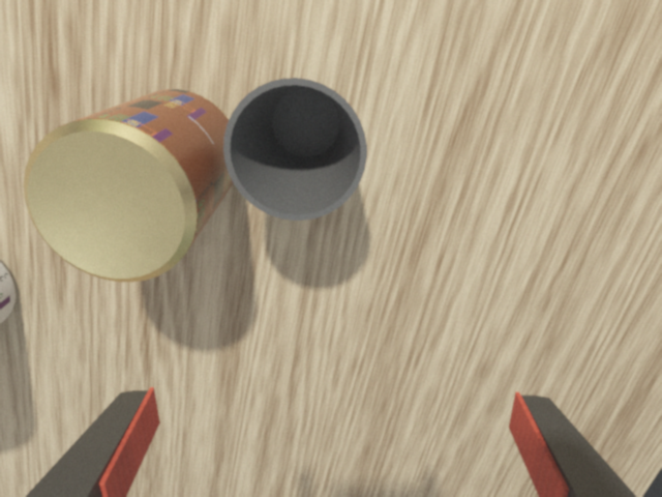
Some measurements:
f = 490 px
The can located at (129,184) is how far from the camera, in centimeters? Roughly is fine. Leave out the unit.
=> 20
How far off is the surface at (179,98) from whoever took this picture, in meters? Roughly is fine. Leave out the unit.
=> 0.26
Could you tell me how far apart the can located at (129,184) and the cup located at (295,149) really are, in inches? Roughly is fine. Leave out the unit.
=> 5
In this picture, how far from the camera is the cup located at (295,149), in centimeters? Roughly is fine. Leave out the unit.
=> 30
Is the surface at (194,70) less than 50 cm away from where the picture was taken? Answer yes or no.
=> Yes
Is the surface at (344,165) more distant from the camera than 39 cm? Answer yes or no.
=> No
